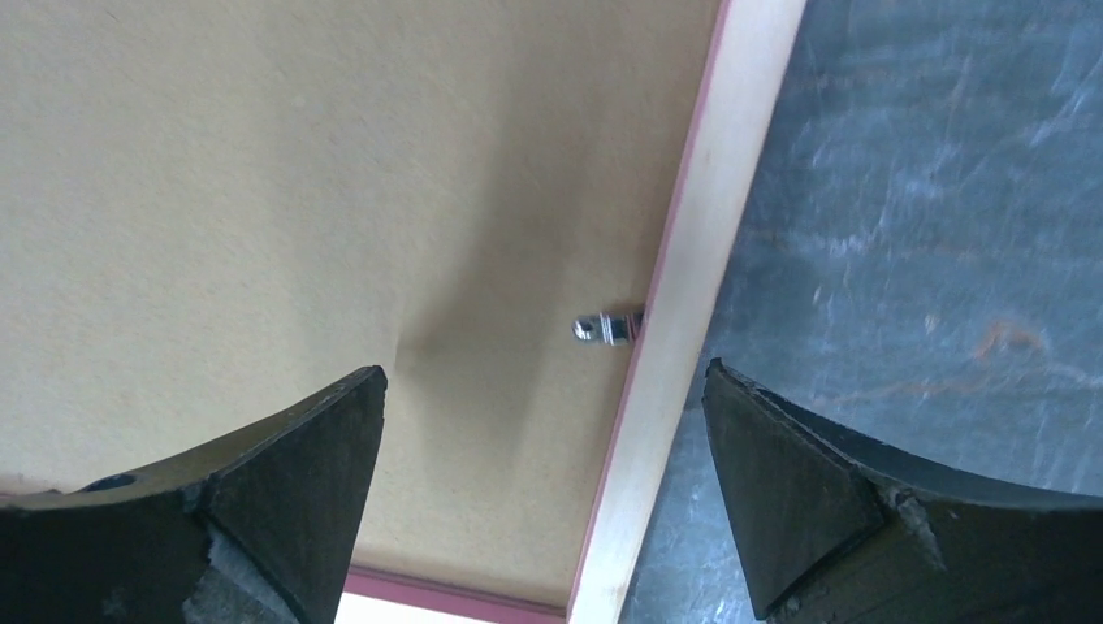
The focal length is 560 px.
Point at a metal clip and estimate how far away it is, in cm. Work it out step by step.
Position in the image: (614, 330)
Opposite edges: (574, 333), (641, 326)
Span in pixels = √((641 − 574)² + (333 − 326)²) = 67 px
Physical span ≈ 1.9 cm
Distance = focal length × physical span ÷ span in pixels = 560 × 1.9 ÷ 67 = 15.9 cm
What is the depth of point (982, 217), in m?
0.145
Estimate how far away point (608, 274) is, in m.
0.157
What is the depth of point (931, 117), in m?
0.138
